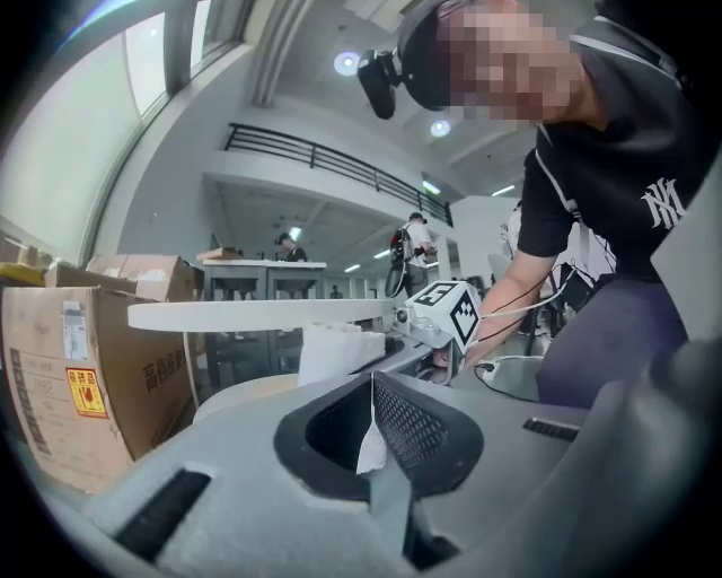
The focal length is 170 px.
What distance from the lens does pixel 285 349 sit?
1.03 m

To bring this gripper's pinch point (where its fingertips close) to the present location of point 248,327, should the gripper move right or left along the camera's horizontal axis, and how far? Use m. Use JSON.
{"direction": "left", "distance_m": 0.119}

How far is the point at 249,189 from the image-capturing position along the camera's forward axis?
2422mm

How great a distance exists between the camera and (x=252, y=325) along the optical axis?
0.14 m

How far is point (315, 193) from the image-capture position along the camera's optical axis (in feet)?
8.21

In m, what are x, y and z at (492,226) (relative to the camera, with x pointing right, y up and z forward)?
(3.278, 1.645, 3.767)

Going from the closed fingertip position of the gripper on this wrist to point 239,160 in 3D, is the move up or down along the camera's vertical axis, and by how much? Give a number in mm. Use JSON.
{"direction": "up", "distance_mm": 1943}

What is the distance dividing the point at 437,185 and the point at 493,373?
6.09 m

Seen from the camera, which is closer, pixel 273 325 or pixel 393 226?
pixel 273 325

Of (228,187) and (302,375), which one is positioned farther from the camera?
(228,187)

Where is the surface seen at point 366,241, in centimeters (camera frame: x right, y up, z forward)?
(-7.4, 139.2, 487.2)

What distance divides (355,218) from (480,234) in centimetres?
335.8

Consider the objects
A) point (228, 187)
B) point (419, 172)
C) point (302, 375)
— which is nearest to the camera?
point (302, 375)

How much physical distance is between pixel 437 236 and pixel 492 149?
13.085 ft

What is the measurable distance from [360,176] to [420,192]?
1.88m

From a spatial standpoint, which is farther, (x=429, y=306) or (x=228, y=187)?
(x=228, y=187)

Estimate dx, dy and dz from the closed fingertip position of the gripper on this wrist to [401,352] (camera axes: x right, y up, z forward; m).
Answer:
(0.030, -0.023, 0.081)

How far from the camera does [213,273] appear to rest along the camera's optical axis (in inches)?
31.87

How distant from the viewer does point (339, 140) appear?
302.8cm

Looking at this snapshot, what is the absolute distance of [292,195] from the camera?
2.83 m

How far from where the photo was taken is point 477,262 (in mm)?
4083

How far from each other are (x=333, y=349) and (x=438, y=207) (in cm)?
563.5

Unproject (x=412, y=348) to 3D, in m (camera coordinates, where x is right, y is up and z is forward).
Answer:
(0.053, -0.073, 0.195)

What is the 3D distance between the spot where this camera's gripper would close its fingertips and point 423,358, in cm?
9.1

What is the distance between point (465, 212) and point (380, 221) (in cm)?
267.4

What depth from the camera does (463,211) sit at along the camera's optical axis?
4436mm

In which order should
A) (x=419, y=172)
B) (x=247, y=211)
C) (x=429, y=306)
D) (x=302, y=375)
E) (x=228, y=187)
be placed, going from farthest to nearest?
(x=419, y=172), (x=247, y=211), (x=228, y=187), (x=429, y=306), (x=302, y=375)
